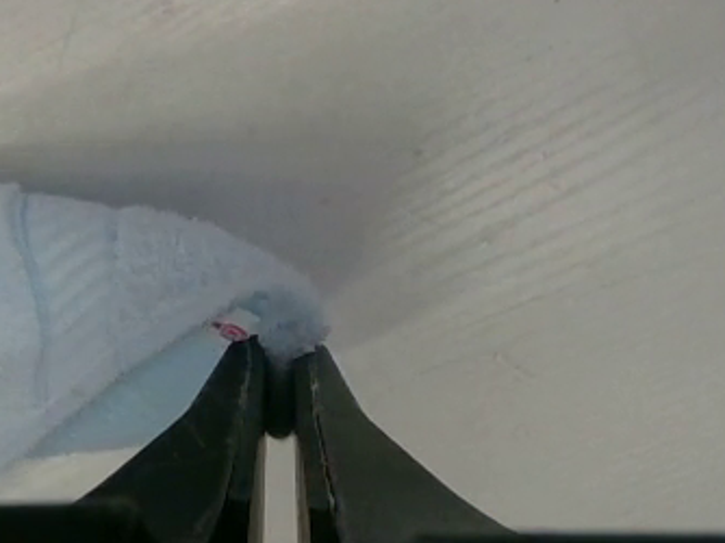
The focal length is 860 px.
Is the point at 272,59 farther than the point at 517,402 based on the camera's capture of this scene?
No

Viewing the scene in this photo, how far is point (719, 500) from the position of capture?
0.264 meters

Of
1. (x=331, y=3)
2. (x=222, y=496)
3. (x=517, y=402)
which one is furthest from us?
(x=517, y=402)

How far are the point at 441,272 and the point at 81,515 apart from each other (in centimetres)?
21.0

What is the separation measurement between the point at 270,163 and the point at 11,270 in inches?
2.91

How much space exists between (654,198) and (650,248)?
14 mm

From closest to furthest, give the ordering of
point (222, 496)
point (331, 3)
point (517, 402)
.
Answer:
point (222, 496) < point (331, 3) < point (517, 402)

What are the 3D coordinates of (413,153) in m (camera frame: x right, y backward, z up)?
(0.013, -0.231, 0.032)

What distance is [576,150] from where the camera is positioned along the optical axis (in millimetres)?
232

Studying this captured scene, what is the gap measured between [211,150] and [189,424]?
0.138m

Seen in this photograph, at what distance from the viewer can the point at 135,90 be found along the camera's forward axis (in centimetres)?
22.3

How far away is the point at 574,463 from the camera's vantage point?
260 millimetres

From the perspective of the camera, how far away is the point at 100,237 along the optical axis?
219 millimetres

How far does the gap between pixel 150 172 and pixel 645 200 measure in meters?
0.134

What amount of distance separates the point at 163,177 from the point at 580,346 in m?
0.126

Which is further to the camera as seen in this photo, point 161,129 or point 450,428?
point 450,428

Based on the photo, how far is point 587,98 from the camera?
228mm

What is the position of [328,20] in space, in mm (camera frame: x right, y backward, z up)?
(-9, -220, 65)

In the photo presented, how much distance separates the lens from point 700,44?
0.225m

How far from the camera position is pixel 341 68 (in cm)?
22.3

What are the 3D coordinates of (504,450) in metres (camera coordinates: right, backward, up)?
(0.042, -0.258, -0.053)

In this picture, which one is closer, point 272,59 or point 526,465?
point 272,59

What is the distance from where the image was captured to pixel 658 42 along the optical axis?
8.83 inches
